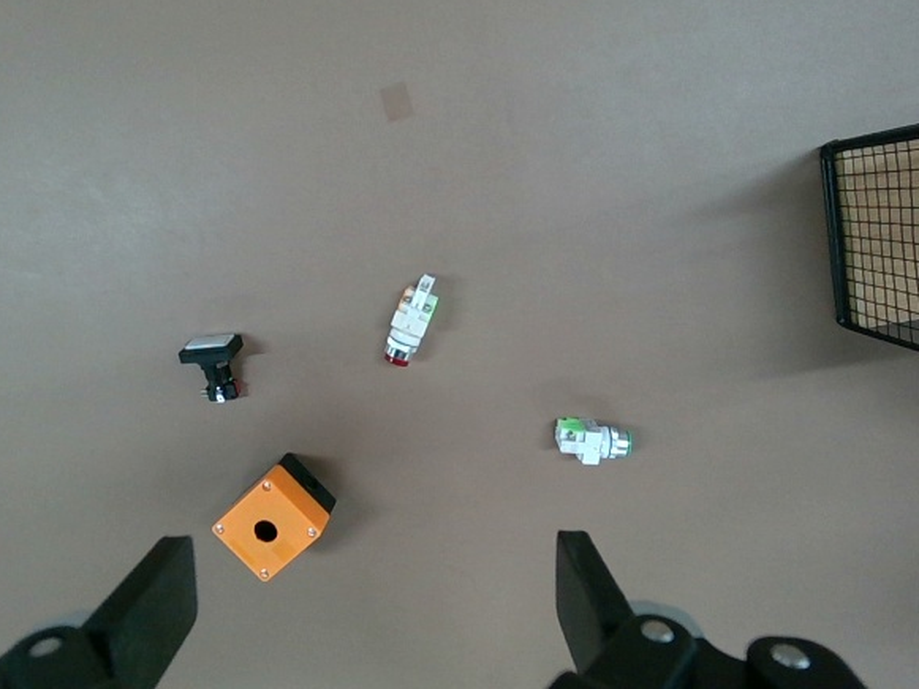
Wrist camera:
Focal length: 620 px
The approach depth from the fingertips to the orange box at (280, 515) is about 37.3 centimeters.
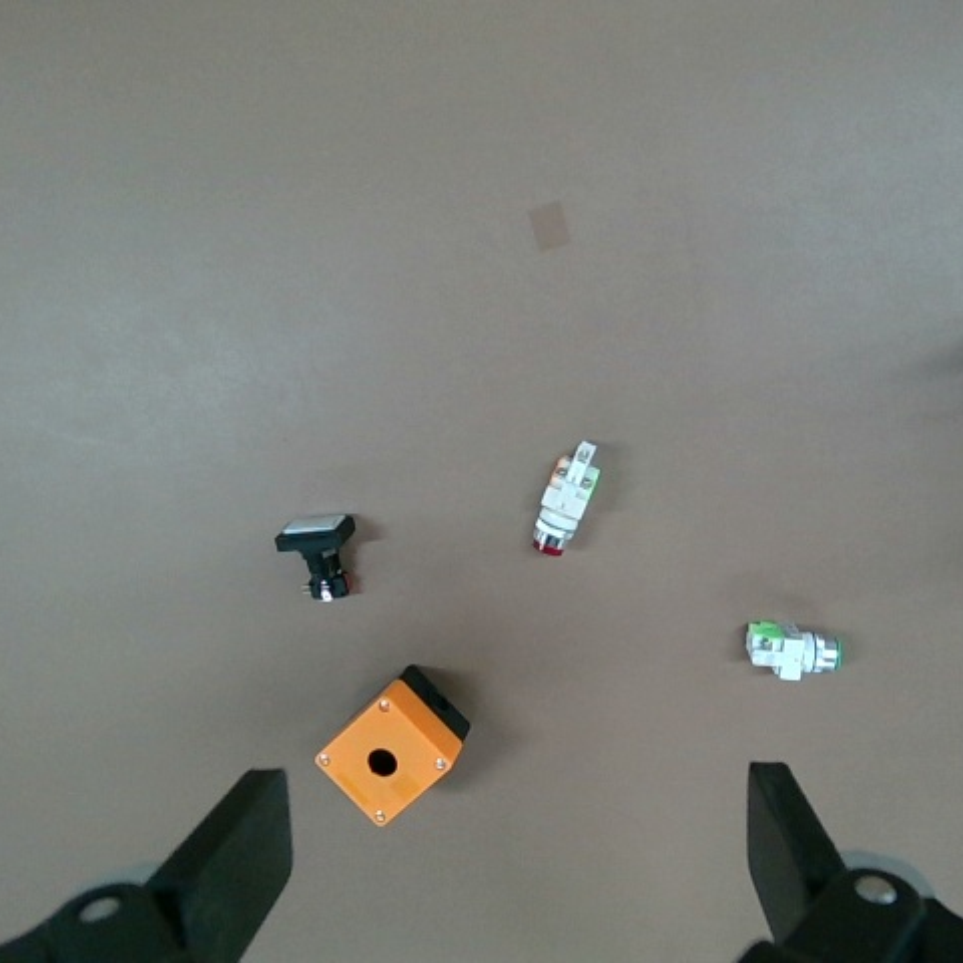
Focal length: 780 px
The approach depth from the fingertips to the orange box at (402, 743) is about 37.9 centimeters.
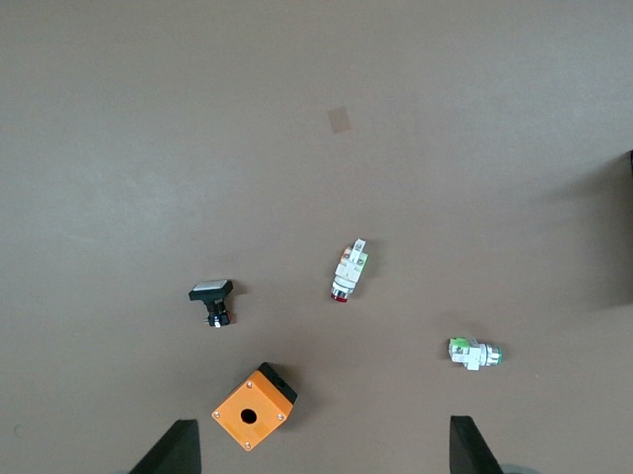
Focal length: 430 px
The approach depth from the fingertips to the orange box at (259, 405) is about 37.4 centimeters.
